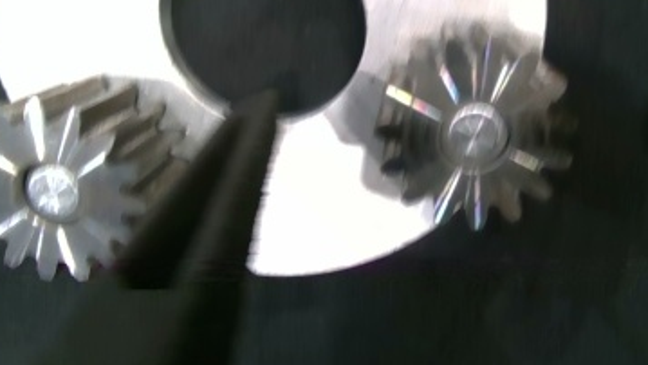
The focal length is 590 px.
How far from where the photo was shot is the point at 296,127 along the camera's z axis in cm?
15.3

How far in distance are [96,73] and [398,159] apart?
0.274ft

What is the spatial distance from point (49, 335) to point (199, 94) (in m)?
0.096

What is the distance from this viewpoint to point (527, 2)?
13.2 centimetres

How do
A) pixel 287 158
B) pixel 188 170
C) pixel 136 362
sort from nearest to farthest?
1. pixel 136 362
2. pixel 188 170
3. pixel 287 158

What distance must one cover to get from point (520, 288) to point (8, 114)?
0.444ft

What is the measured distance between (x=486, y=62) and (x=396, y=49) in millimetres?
35

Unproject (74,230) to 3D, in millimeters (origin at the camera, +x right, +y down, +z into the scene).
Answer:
(-53, 10, 138)

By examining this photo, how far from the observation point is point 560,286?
16.5 centimetres

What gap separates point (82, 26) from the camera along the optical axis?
0.495 ft

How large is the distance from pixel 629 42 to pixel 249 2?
9.7 cm

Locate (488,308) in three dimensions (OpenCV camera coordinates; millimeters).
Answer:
(49, 37, 172)

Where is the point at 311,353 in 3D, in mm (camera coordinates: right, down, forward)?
(-3, 52, 186)

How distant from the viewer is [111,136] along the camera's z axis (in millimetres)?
133

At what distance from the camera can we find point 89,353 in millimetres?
76

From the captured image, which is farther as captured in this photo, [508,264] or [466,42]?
[508,264]

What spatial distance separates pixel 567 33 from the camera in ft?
0.455

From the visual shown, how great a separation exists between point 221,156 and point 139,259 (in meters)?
0.026

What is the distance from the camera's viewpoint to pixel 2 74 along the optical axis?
0.520 ft

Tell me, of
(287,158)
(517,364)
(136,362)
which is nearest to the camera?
(136,362)

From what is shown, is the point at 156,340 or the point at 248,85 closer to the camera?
the point at 156,340

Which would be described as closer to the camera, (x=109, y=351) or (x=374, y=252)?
(x=109, y=351)

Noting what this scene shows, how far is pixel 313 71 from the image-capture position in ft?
0.502
